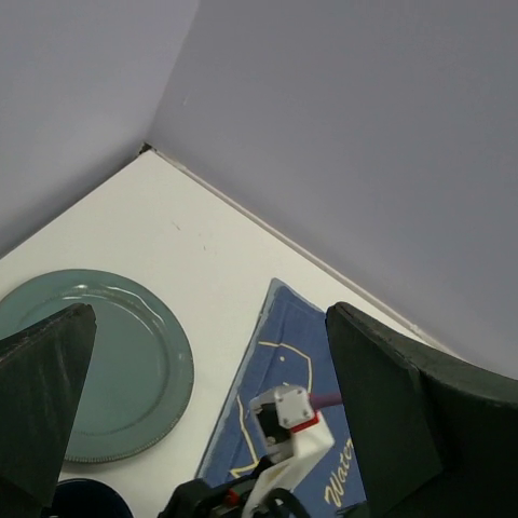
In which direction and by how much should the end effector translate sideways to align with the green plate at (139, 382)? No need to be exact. Left 88 millimetres.
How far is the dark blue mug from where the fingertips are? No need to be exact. 248 millimetres.
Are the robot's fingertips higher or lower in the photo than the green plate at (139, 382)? Higher.
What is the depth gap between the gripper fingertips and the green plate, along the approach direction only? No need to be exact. 106 millimetres.
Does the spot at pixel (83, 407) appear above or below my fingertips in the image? Below.
